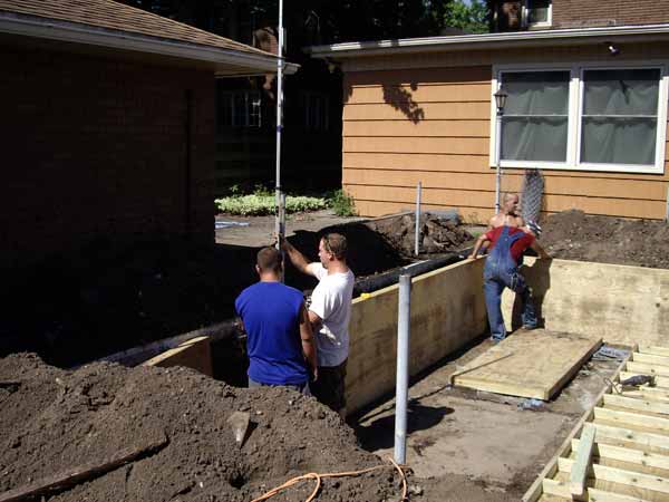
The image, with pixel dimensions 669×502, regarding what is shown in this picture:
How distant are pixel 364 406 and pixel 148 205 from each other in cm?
385

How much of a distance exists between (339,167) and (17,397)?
2347 centimetres

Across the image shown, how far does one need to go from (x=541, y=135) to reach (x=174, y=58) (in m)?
8.44

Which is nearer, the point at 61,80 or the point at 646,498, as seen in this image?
the point at 646,498

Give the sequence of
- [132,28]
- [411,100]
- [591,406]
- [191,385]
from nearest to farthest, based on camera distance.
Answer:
1. [191,385]
2. [591,406]
3. [132,28]
4. [411,100]

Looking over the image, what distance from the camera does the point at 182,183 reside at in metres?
10.5

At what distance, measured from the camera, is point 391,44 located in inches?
647

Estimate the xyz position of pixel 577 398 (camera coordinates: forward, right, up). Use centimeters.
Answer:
(863, 265, -161)

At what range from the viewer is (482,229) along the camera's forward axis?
51.1 ft

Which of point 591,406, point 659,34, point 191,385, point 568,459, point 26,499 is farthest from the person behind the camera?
point 659,34

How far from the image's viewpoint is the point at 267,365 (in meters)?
5.66

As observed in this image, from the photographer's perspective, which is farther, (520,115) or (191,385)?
(520,115)

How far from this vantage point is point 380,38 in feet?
99.0

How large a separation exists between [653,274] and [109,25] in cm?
753

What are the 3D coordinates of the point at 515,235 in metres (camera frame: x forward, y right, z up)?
(10.45, 2.40, 0.20)

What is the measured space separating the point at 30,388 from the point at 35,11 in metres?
4.47

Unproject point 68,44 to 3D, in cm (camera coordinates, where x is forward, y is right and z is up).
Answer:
(828, -279, 217)

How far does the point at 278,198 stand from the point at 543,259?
5.36 m

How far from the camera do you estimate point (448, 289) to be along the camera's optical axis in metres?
10.4

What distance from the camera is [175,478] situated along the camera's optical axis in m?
3.92

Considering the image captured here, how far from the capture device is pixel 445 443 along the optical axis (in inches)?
287

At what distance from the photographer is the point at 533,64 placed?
1529cm

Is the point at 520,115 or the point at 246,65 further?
the point at 520,115
